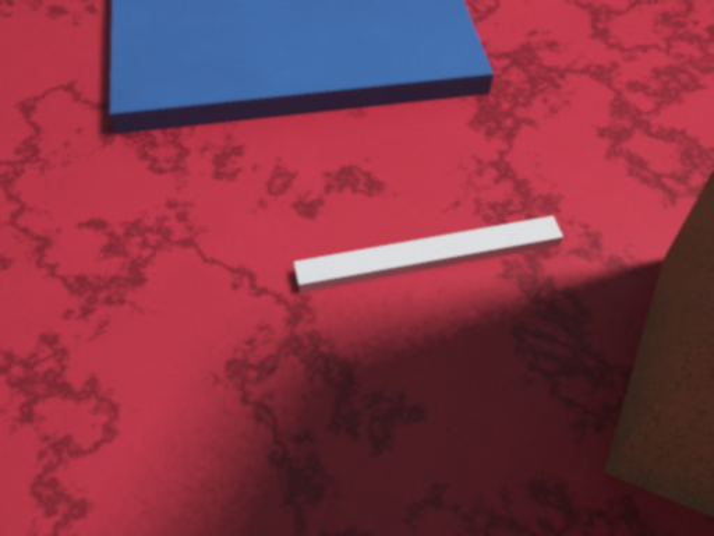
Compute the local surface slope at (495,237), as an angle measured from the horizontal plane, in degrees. 0 degrees
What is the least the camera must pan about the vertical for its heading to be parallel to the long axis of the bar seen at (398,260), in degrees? 76 degrees
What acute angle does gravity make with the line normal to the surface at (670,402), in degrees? 90 degrees
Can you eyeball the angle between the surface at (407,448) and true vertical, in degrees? 90 degrees
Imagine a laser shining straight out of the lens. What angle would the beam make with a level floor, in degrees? 54 degrees
